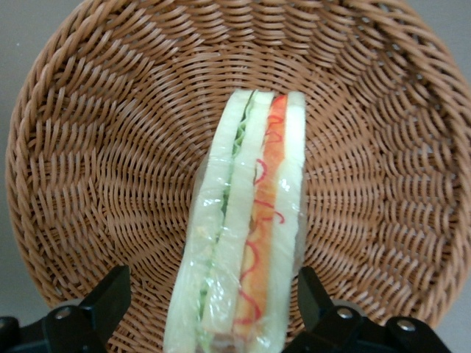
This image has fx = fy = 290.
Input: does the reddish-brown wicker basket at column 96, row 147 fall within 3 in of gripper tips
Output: no
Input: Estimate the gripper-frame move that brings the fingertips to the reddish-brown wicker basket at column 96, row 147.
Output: 3.8 in left, 2.7 in up, 2.6 in forward
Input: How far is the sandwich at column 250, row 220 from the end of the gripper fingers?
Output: 1.9 in
